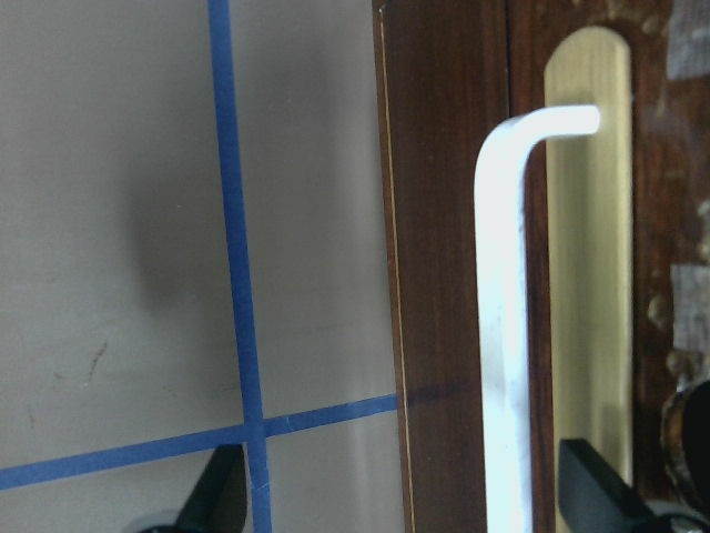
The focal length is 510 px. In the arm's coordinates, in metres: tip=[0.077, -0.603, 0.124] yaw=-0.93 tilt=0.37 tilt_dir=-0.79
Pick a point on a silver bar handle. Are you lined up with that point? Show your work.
Silver bar handle: pixel (504, 333)
Spot straight below the gripper: (299, 362)
Error right in the picture ≈ 0.017 m
Error up in the picture ≈ 0.042 m
Picture right, in the arm's axes = (cos(yaw), sin(yaw)) = (cos(-0.93), sin(-0.93)) = (0.598, -0.802)
Picture up, in the arm's axes = (-sin(yaw), cos(yaw)) = (0.802, 0.598)
Move = error right × picture right + error up × picture up = 0.017 × (0.598, -0.802) + 0.042 × (0.802, 0.598) = (0.044, 0.011) m
New position = tip + move = (0.077, -0.603) + (0.044, 0.011) = (0.121, -0.592) m
Length of the move = √(0.044² + 0.011²) = 0.045 m
Lined up (within 0.02 m)? 0.045 ≥ 0.02, so no
